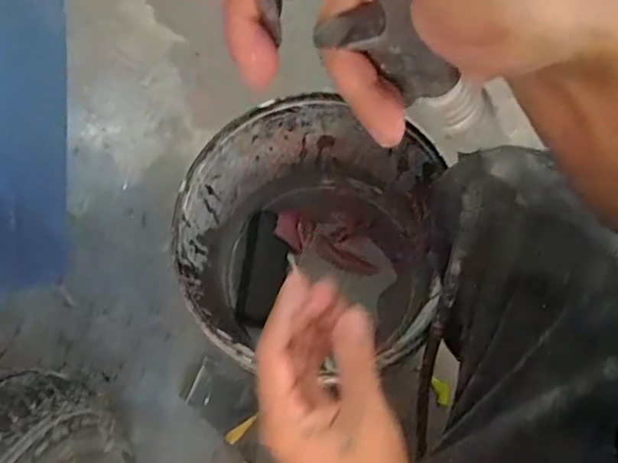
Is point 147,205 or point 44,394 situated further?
point 147,205

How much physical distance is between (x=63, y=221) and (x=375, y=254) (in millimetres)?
538

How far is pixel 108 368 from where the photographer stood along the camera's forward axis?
0.928 metres

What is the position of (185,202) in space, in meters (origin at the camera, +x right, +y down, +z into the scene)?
(-0.134, -0.031, 0.614)

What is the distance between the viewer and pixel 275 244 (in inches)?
31.82

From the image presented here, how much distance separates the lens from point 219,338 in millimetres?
566

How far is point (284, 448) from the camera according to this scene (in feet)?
1.016

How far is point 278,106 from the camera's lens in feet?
2.054

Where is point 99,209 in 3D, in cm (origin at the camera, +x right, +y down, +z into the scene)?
(-35.0, -3.6, 94.9)

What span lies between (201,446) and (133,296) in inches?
11.05

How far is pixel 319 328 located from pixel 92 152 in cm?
76.0

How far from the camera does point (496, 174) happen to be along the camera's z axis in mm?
454

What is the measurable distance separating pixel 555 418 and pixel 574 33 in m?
0.357

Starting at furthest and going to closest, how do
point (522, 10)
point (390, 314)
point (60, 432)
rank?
point (390, 314) → point (60, 432) → point (522, 10)

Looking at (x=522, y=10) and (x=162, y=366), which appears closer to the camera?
(x=522, y=10)

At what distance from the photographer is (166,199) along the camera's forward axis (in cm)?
91.4

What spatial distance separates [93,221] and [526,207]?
0.723 m

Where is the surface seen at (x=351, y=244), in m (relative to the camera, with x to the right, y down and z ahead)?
(0.060, 0.018, 0.806)

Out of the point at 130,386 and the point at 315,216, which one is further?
the point at 130,386

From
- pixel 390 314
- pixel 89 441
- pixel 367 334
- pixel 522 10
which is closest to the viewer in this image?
pixel 522 10

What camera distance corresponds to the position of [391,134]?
227 millimetres

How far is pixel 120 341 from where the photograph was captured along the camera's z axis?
929 millimetres

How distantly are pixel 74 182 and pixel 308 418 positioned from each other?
0.794 metres
